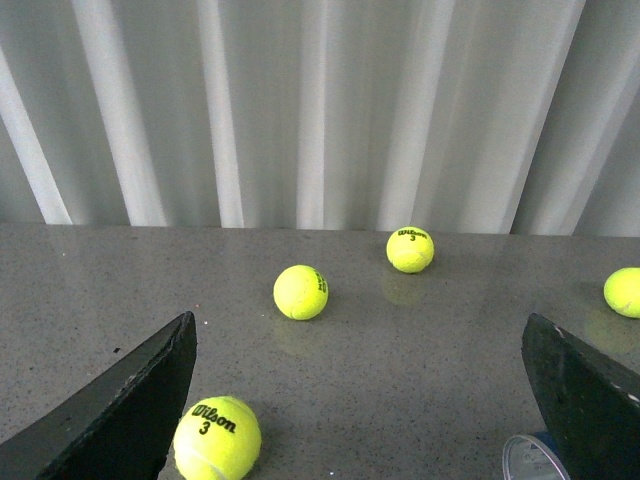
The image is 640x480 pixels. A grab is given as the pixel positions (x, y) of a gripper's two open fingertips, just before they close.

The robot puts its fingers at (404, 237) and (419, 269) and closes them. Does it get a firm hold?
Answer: Yes

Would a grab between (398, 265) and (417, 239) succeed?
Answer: Yes

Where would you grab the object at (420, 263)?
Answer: [[382, 251], [437, 254]]

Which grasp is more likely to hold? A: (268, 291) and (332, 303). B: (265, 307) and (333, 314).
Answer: A

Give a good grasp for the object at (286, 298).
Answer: [[272, 283], [332, 305]]

